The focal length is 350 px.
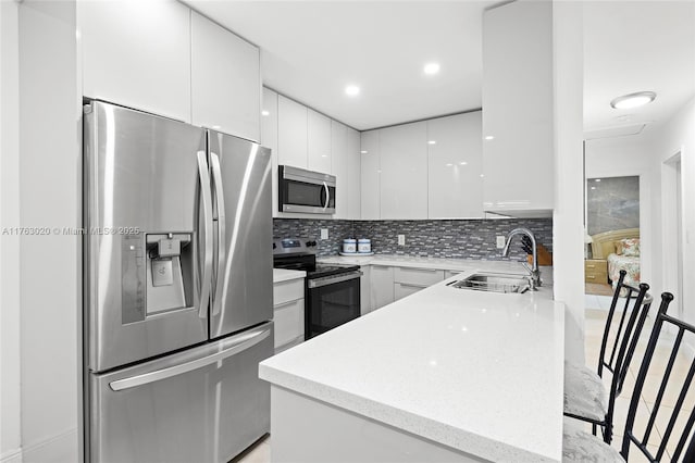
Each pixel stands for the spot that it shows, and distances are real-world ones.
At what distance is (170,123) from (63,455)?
5.08 feet

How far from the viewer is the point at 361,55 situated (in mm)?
2308

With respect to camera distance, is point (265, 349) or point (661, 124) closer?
point (265, 349)

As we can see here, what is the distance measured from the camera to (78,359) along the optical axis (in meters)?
1.37

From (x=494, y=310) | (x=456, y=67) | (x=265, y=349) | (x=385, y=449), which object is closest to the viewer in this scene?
(x=385, y=449)

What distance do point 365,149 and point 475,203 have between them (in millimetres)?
1413

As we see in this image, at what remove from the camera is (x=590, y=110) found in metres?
3.62

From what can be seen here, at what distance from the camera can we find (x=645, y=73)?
277cm

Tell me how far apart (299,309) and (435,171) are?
1.99 m

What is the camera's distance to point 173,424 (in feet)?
5.17

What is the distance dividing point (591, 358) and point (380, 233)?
2.45 metres

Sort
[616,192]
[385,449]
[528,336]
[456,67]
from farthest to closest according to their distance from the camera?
[616,192] > [456,67] > [528,336] > [385,449]

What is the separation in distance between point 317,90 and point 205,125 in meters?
1.31

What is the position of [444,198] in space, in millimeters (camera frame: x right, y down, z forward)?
(987, -338, 3532)

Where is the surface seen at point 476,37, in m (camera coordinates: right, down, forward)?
(0.77, -1.16, 2.07)

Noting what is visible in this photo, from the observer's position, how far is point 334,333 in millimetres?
1216

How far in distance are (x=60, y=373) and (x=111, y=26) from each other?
1.51 meters

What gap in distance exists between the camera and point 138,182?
1.45 metres

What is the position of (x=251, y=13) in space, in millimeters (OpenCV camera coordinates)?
(-513, -1168, 1858)

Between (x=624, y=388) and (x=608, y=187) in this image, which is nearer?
(x=624, y=388)

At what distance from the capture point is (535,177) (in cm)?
167

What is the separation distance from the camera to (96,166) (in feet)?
4.40

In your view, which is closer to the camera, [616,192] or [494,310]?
[494,310]
